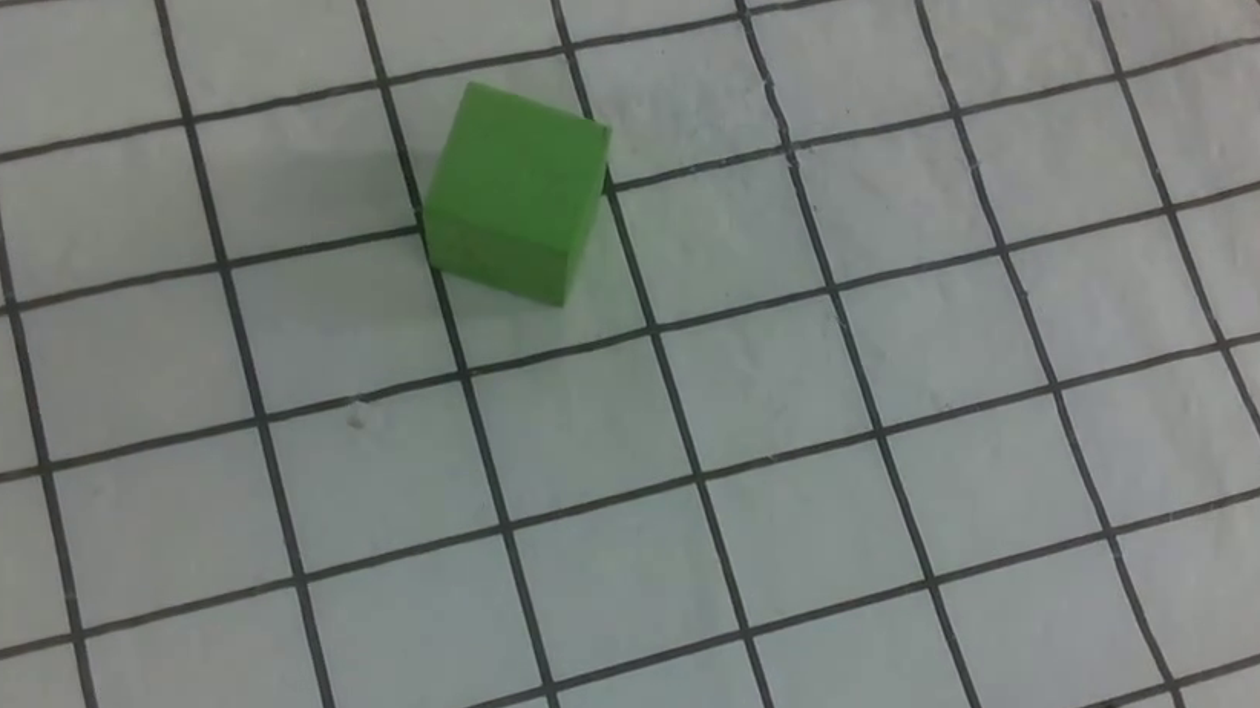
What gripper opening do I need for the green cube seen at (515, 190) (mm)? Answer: 38 mm
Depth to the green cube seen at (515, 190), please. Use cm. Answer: 31.9 cm
